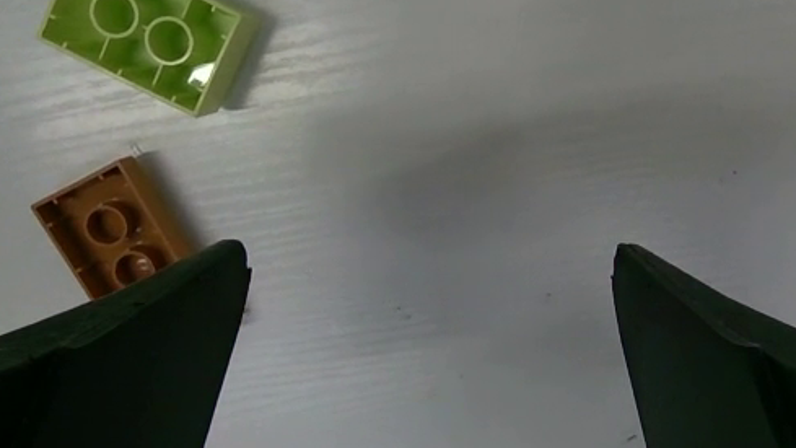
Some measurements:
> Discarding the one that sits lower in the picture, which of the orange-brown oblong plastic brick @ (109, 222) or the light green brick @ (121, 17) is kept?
The light green brick.
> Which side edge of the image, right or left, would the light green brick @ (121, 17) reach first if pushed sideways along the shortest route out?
Left.
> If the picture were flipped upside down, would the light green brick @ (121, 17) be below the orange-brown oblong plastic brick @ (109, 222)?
Yes.
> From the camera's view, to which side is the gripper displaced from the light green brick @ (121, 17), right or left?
Right.
